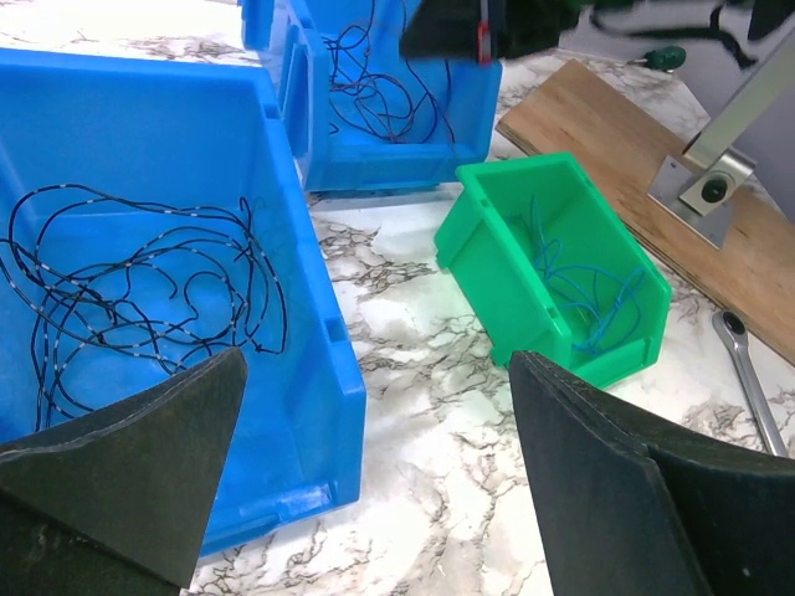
Looking at a transparency of this image from the side where it reads correctly, is the green bin at [531, 241] to the right or left?
right

Should a centred tool travel towards or away from the right side of the frame to grab the wooden board at [575, 114]?
towards

If someone blew on the metal stand at [697, 198] from the side facing the middle of the photo, which way would it drift in the image, right or left?
right

If the metal stand at [697, 198] were pushed to the left in the image, would it end up nearer the photo's centre?
yes

Assuming x increases rightward, does the green bin at [531, 241] have a smaller x-coordinate than the image's centre pixel?
no

